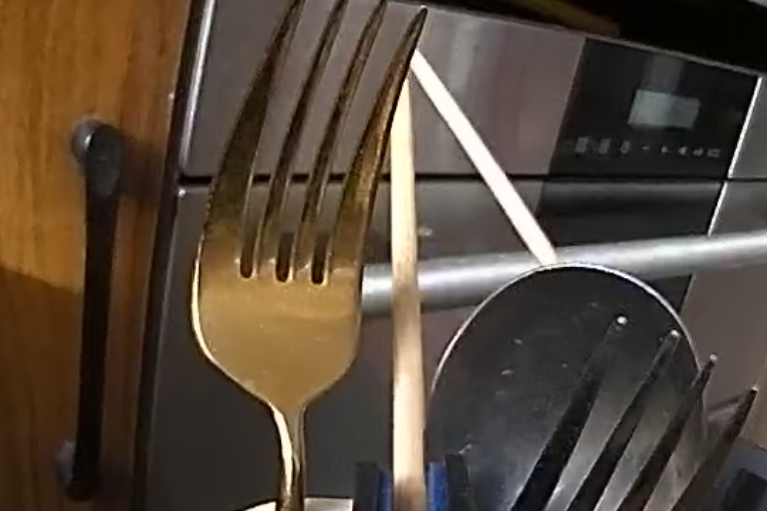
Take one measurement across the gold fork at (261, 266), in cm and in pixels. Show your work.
Actual span ≈ 2.5 cm
Edges: (197, 253), (359, 286)
Span in the image = √((359 - 197)² + (286 - 253)²) = 165 px
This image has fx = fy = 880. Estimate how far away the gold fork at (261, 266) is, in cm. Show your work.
Depth = focal length · actual span / span in the image = 880 · 2.5 / 165 = 13.3 cm
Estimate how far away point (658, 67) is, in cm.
46.0
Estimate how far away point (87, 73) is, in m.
0.265
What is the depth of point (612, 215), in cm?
48.9
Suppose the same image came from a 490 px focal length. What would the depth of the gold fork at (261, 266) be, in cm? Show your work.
Depth = focal length · actual span / span in the image = 490 · 2.5 / 165 = 7.4 cm
